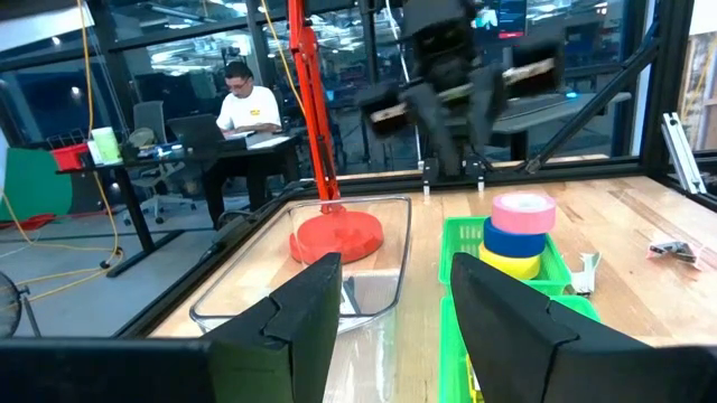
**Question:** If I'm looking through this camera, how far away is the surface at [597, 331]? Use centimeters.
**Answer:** 6.1 centimeters.

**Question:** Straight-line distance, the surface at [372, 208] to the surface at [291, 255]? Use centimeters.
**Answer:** 21.5 centimeters.

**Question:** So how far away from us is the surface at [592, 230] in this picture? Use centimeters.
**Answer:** 51.5 centimeters.

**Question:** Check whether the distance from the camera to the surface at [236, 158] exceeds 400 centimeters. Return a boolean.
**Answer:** False

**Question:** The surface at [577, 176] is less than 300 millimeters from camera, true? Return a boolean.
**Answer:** False

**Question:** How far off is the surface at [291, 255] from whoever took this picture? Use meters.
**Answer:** 0.566 meters.

